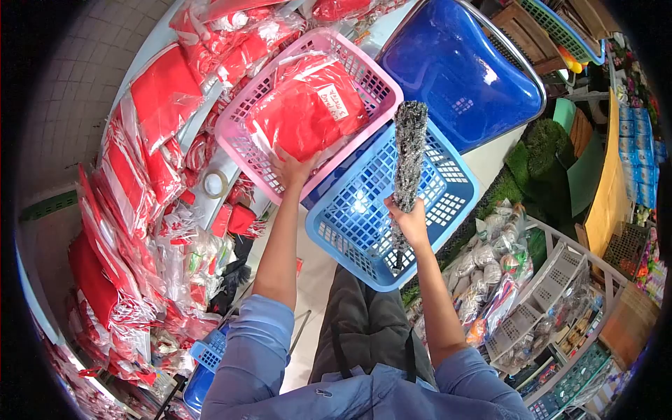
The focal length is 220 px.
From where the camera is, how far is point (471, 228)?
43.65 inches

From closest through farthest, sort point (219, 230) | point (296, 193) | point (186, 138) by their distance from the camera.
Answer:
1. point (186, 138)
2. point (296, 193)
3. point (219, 230)

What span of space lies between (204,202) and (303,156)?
398 millimetres

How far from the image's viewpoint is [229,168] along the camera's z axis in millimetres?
621

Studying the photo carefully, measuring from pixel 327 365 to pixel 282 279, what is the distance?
346mm

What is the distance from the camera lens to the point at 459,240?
1126 mm

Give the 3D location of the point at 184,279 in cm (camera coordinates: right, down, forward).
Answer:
(-75.0, 31.7, 76.5)

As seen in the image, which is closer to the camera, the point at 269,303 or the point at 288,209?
the point at 269,303

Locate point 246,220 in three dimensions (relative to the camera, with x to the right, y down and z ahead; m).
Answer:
(-0.480, 0.043, 0.977)

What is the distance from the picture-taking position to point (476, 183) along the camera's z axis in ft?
1.72

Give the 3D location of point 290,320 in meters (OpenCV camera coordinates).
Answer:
(-0.080, 0.160, 0.280)

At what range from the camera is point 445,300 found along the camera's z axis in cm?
34.8

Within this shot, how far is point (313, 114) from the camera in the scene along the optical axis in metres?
0.53

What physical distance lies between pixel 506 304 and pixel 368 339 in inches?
28.41

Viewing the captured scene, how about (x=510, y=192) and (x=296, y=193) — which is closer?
(x=296, y=193)

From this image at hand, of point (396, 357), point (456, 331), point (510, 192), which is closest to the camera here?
point (456, 331)

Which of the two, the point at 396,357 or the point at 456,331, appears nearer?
the point at 456,331

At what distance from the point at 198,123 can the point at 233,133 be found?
0.25 m

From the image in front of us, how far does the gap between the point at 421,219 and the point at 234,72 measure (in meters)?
0.41

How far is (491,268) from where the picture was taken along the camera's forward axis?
81.1cm

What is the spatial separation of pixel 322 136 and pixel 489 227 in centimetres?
91.6

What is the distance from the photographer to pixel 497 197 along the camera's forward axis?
1.06 meters

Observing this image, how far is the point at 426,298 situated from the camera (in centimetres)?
37.1
